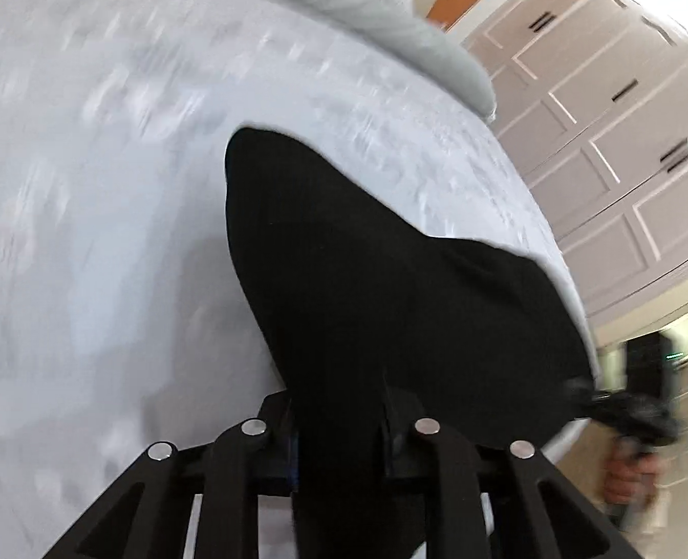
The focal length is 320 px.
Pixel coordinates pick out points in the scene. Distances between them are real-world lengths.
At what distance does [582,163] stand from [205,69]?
1.66 m

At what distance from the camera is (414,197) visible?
343 mm

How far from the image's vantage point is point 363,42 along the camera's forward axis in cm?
63.7

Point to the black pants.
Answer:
(368, 301)

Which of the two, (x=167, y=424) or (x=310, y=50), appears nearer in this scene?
(x=167, y=424)

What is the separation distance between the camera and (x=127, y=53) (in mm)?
201

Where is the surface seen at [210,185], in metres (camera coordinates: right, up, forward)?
(-0.092, 0.065, 0.197)

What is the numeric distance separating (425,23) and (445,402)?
3.520ft

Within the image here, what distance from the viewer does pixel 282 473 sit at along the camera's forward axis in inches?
2.51

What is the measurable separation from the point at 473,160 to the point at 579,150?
3.881 ft

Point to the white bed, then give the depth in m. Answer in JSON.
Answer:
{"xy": [85, 208], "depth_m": 0.136}

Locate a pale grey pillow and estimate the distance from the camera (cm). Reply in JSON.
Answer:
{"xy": [393, 19], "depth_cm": 67.0}

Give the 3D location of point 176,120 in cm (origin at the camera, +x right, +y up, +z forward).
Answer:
(-13.3, 12.8, 20.3)

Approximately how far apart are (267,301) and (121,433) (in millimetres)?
95

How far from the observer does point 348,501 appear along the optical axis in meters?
0.08

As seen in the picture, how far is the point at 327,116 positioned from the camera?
0.33 m

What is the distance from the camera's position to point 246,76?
0.28 m

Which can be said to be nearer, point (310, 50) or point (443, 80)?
point (310, 50)

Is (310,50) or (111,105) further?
(310,50)

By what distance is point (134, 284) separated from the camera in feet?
0.46
